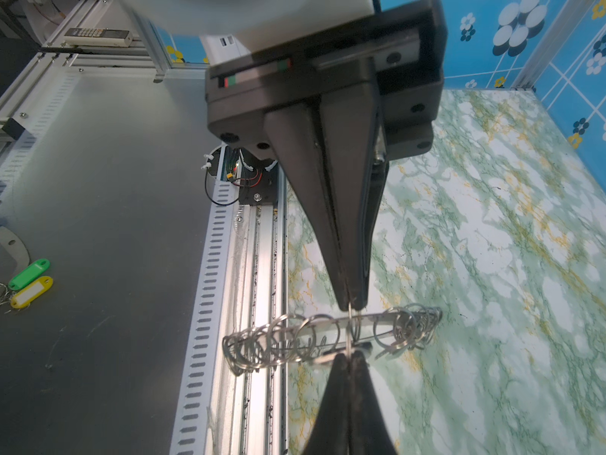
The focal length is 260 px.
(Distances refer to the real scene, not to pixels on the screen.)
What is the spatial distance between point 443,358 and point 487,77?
782mm

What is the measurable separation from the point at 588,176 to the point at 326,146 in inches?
29.74

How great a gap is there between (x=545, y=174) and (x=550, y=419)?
459 millimetres

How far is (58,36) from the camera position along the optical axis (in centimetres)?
75.3

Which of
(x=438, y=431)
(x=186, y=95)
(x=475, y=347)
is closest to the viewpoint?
(x=438, y=431)

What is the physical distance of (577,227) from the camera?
1.409 ft

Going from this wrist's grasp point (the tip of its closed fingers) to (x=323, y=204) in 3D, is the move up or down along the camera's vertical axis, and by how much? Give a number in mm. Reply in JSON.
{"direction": "up", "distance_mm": 57}

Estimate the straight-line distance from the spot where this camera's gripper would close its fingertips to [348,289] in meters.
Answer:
0.027

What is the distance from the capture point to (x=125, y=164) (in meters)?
0.550

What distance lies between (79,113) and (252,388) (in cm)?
63.6

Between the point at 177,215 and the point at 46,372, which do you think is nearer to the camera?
the point at 46,372

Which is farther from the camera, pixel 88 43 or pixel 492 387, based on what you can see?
pixel 88 43

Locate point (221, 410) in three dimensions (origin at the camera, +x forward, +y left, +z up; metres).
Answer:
(0.354, 0.099, -0.217)

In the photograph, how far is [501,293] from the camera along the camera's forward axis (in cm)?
38.7

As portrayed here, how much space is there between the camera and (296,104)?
0.106 m

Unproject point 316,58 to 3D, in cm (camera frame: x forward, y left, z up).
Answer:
(10.2, -0.6, 6.4)

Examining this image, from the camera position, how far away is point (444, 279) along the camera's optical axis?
15.96 inches

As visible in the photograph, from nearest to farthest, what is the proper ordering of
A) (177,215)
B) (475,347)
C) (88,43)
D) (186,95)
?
(475,347), (177,215), (186,95), (88,43)

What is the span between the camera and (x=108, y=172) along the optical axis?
1.774 feet

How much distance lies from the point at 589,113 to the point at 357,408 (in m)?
0.874

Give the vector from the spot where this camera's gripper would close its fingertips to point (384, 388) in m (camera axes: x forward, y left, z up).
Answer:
(0.251, -0.100, -0.162)

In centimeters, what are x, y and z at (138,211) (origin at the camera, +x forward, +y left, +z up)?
(49.9, 27.8, 2.7)

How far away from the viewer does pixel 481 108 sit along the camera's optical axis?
60.1 centimetres

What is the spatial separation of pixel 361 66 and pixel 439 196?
46.6 cm

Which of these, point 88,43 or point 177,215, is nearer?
point 177,215

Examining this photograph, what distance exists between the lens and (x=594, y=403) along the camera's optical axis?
12.09 inches

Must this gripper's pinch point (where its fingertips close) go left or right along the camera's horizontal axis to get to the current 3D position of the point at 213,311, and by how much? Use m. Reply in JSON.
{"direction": "left", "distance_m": 0.142}
